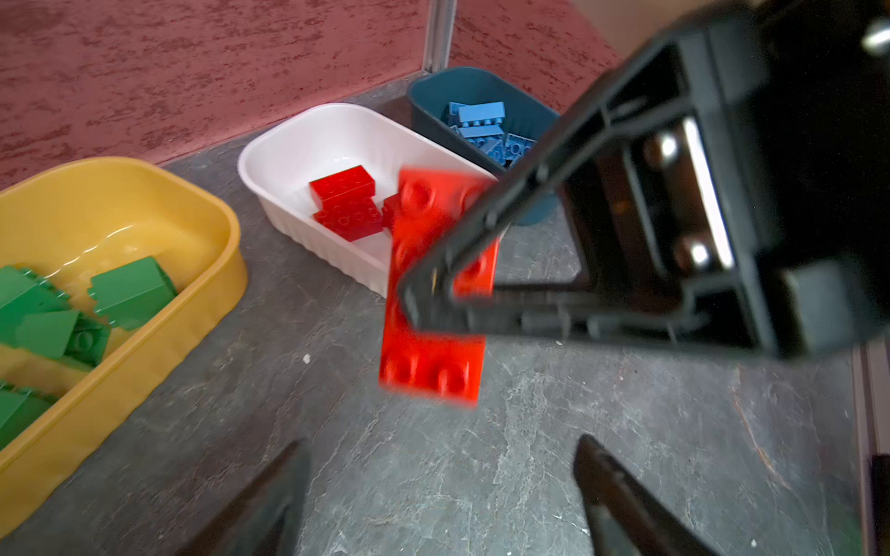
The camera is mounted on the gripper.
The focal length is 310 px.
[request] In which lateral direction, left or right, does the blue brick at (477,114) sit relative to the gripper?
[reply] Right
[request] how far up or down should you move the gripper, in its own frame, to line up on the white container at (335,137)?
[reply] 0.058 m up
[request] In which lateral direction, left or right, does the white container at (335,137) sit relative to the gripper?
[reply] Left
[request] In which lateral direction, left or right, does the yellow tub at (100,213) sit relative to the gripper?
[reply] Left
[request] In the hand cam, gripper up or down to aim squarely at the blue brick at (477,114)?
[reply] Up
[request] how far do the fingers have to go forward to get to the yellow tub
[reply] 0.206 m
